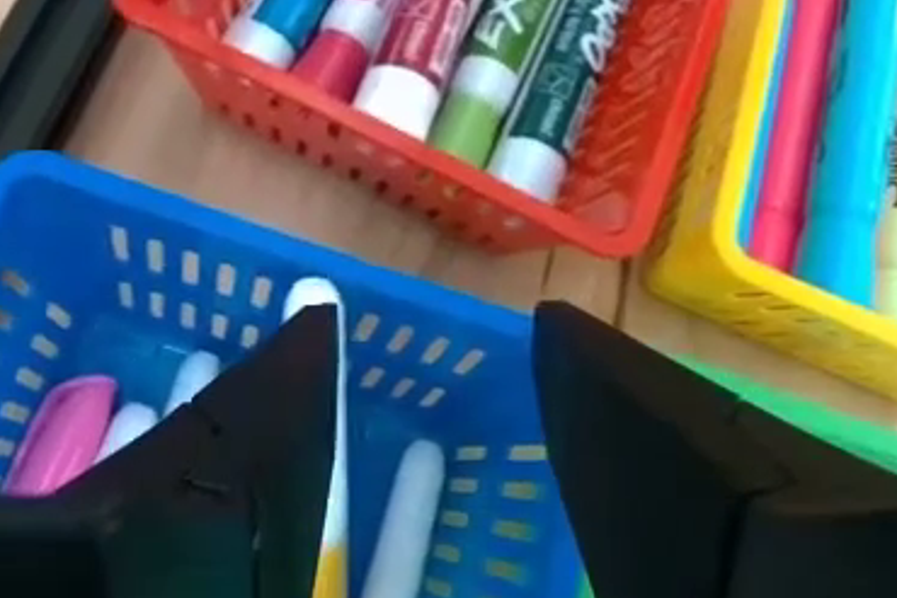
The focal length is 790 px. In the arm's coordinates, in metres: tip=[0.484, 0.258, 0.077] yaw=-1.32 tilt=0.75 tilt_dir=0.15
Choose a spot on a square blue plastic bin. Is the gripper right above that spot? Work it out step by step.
Square blue plastic bin: at (100, 279)
Going straight down, the gripper lands at: (385, 418)
Offset right in the image ≈ -0.063 m
Offset up in the image ≈ 0.025 m
Image right, in the arm's axes = (cos(yaw), sin(yaw)) = (cos(-1.32), sin(-1.32)) = (0.248, -0.969)
Image up, in the arm's axes = (-sin(yaw), cos(yaw)) = (0.969, 0.248)
Move = offset right · image right + offset up · image up = -0.063 · (0.248, -0.969) + 0.025 · (0.969, 0.248) = (0.009, 0.067) m
Goal = tip + move = (0.484, 0.258) + (0.009, 0.067) = (0.493, 0.325) m
Length of the move = √(0.009² + 0.067²) = 0.068 m
Lined up (within 0.02 m)? 0.068 ≥ 0.02, so no
